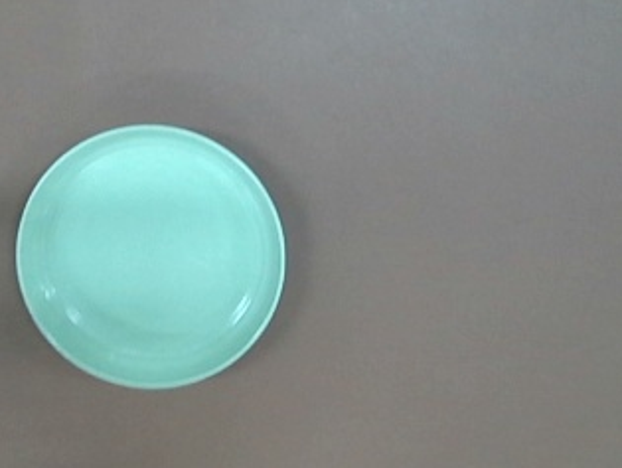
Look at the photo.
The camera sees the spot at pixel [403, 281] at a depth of 59.9 centimetres.
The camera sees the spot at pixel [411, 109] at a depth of 57.5 centimetres.
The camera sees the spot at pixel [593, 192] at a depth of 59.7 centimetres.
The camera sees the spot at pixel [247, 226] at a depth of 57.6 centimetres.
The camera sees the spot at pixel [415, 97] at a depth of 57.3 centimetres.
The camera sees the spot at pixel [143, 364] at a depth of 58.0 centimetres.
